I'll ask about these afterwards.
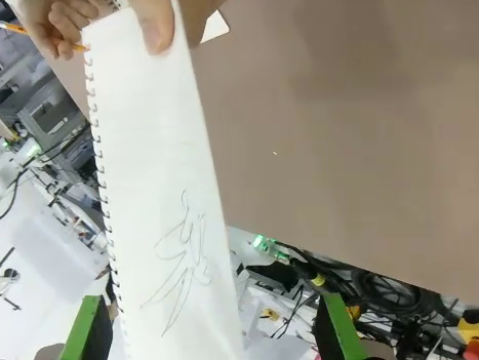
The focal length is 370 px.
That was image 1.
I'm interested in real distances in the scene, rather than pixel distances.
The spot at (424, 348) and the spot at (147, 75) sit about 36.8 in from each other.
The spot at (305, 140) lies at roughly 15.3 in from the camera.
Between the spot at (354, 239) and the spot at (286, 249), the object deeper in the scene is the spot at (286, 249).
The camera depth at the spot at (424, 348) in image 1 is 31.3 in.
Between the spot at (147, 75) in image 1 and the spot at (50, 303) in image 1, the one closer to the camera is the spot at (147, 75) in image 1.
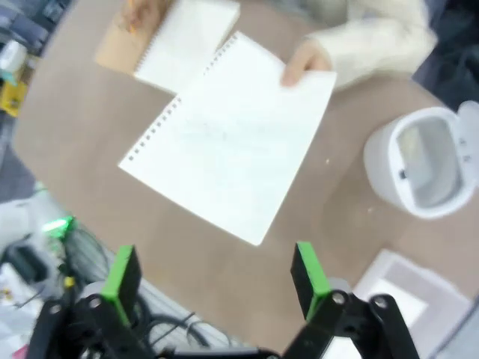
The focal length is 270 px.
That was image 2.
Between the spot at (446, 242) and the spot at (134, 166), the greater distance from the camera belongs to the spot at (446, 242).
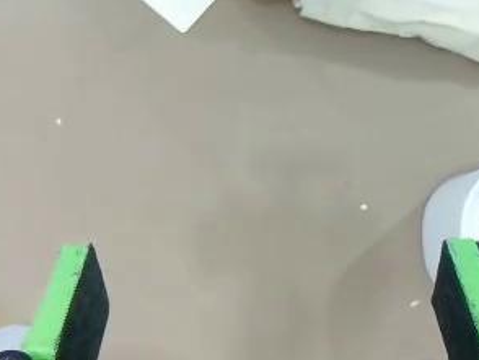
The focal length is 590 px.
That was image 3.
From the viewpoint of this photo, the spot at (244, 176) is 23.1 in away.
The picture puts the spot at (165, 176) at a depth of 23.3 in.
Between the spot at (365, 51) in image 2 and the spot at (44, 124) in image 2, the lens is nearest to the spot at (365, 51) in image 2.
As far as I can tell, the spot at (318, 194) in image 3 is 22.8 in from the camera.
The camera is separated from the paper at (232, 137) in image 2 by 9.8 in.
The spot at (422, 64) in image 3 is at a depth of 22.8 in.
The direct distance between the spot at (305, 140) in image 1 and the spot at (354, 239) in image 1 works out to 6.5 in.
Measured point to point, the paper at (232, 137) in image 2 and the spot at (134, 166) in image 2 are 3.6 in apart.
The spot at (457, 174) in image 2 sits 11.6 in from the camera.
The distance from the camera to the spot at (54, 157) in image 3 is 23.6 in.
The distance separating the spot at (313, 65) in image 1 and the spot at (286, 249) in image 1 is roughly 24.2 in.
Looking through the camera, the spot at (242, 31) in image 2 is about 17.3 in away.
